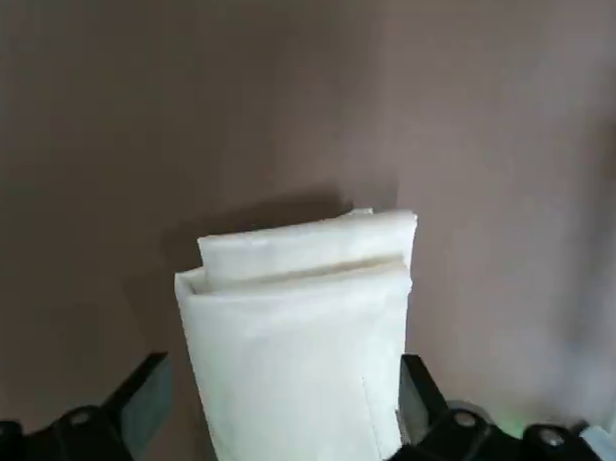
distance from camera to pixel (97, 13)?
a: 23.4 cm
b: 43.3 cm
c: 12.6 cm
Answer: a
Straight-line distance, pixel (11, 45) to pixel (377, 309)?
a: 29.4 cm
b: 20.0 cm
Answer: a
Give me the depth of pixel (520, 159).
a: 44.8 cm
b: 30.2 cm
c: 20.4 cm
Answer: a
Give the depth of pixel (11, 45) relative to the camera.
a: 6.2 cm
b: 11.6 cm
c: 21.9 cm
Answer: c
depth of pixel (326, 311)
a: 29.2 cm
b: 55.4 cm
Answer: a
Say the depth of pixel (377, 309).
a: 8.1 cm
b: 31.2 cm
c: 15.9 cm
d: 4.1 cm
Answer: b
